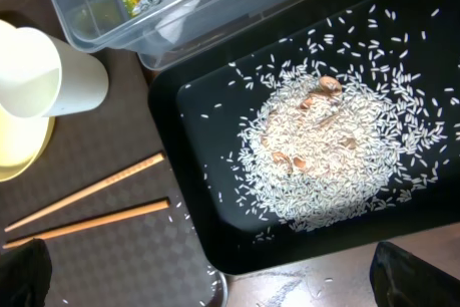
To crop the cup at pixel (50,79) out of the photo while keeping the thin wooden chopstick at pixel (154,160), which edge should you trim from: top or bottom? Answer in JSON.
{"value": "top"}
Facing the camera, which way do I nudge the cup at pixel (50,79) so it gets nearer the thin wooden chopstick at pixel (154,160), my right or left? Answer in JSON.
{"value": "left"}
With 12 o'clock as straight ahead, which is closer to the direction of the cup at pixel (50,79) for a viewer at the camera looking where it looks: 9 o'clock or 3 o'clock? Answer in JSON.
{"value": "9 o'clock"}
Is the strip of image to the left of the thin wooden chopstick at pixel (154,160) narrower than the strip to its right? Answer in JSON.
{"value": "yes"}
